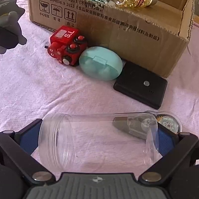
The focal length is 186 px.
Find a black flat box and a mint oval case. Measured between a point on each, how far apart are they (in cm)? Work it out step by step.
Black flat box: pixel (140, 87), depth ≈ 24.1 cm
Mint oval case: pixel (100, 63), depth ≈ 23.9 cm
Difference in the image plane ≈ 6.1 cm
Depth difference = 24.1 - 23.9 = 0.2 cm
Distance = sqrt(difference in the image plane^2 + depth difference^2) = sqrt(6.1^2 + 0.2^2) = 6.1 cm
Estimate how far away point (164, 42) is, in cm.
21.6
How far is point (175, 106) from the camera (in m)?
0.239
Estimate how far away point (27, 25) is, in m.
0.297
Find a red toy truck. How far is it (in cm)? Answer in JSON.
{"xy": [66, 48], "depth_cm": 24.1}
